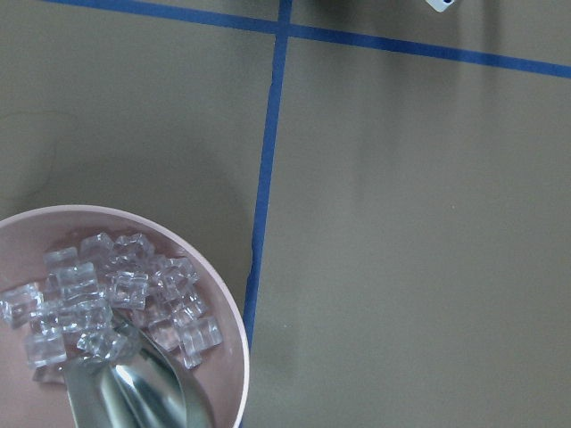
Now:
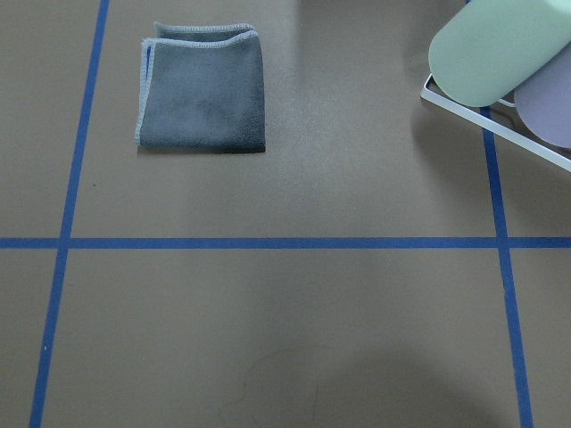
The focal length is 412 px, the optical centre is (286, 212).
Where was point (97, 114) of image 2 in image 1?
out of view
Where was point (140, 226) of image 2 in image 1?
out of view
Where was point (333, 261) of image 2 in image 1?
[87, 22]
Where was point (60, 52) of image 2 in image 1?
out of view
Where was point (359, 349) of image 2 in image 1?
[104, 121]
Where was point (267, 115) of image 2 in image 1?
out of view
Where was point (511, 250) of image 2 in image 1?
[288, 38]
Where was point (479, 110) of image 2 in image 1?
out of view
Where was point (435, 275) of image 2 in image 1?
[200, 53]
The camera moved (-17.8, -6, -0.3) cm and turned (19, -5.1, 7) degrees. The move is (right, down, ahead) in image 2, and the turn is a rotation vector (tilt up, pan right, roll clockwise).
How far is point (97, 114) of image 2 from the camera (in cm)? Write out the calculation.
In image 1: out of view, so can't triangulate
Depth ~ 41.4 cm
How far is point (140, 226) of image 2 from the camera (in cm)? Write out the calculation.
In image 1: out of view, so can't triangulate
Depth ~ 38.2 cm
